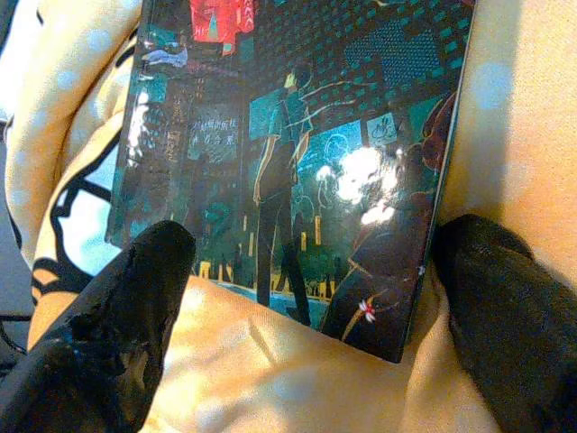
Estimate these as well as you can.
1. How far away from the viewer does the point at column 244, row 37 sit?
13.5 cm
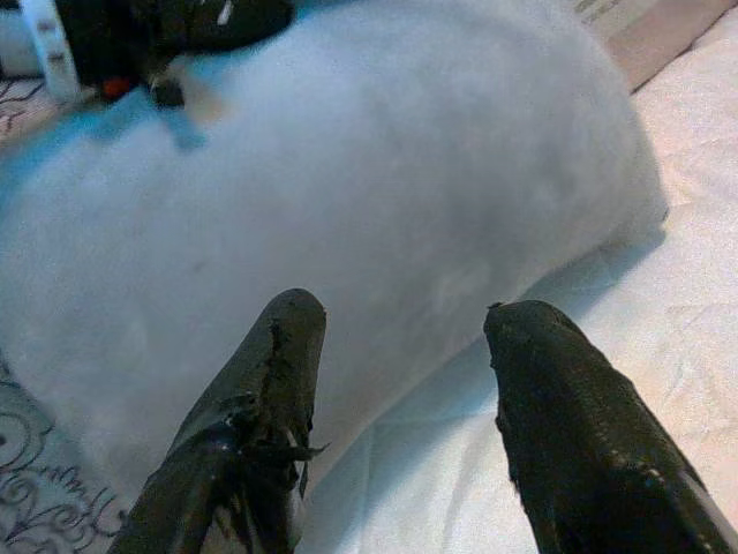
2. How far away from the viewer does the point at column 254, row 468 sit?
6.3 cm
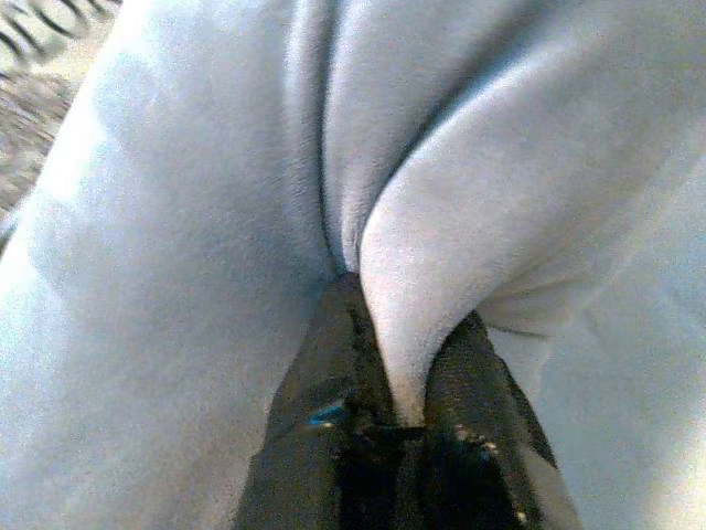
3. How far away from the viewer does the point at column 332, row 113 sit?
7.9 cm
